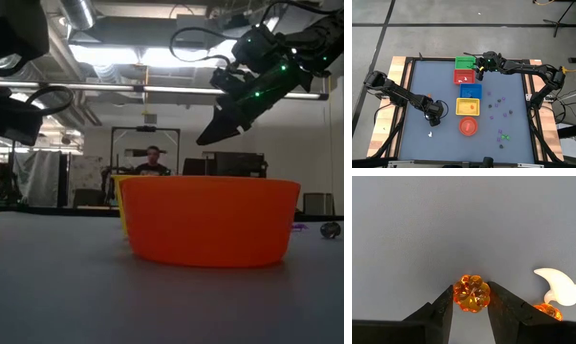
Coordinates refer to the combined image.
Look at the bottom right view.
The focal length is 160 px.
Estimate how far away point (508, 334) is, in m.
0.067
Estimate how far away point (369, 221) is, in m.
0.096
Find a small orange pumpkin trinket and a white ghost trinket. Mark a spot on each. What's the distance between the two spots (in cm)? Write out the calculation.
Small orange pumpkin trinket: pixel (471, 292), depth ~ 9.7 cm
White ghost trinket: pixel (561, 287), depth ~ 10.5 cm
Difference in the image plane ~ 6.1 cm
Depth difference = 10.5 - 9.7 = 0.8 cm
Straight-line distance = sqrt(difference in the image plane**2 + depth difference**2) = sqrt(6.1**2 + 0.8**2) = 6.2 cm
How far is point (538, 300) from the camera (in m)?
0.115
